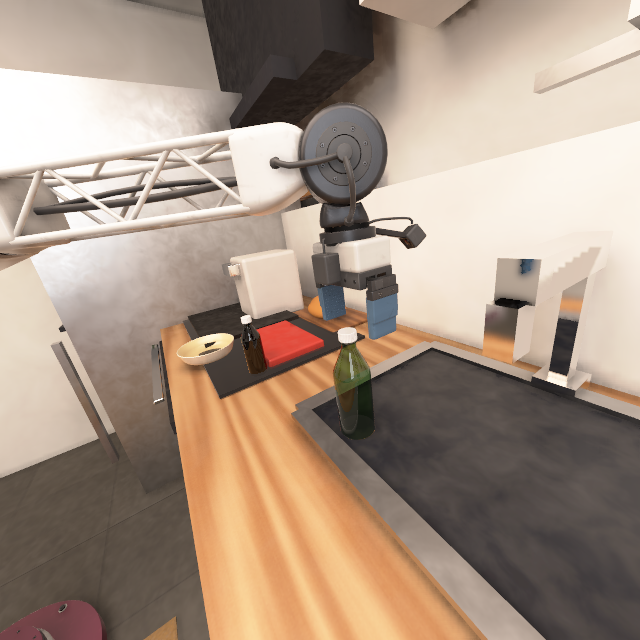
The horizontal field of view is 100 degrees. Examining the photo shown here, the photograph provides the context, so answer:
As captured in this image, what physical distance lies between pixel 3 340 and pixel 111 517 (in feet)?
4.17

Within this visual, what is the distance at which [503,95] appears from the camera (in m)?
0.78

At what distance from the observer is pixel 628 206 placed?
464 millimetres

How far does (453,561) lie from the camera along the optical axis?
299mm

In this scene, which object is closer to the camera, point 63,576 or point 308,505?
point 308,505

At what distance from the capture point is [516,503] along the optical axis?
14.03 inches

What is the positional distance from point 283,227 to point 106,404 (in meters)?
1.31

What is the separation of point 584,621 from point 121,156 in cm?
63.7

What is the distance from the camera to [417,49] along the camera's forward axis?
0.94 metres

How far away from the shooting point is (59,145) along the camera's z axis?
105.3cm

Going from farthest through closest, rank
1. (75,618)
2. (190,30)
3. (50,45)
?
(190,30), (50,45), (75,618)

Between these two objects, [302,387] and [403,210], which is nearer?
[302,387]

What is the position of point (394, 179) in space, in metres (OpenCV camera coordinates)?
(0.327, -0.616, 1.180)

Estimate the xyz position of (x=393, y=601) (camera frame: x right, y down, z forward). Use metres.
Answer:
(0.080, 0.308, 0.295)

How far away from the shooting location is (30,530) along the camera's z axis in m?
1.41

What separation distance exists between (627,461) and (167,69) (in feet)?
9.01

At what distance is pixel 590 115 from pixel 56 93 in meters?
1.73

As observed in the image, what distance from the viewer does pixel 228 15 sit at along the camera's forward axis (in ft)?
4.02

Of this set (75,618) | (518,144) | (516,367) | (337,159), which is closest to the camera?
(337,159)

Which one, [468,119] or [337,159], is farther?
[468,119]

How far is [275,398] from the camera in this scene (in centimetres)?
67.8

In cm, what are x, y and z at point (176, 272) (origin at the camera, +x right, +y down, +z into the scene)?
(-72.5, -24.0, 136.0)

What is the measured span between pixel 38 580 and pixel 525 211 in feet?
7.41
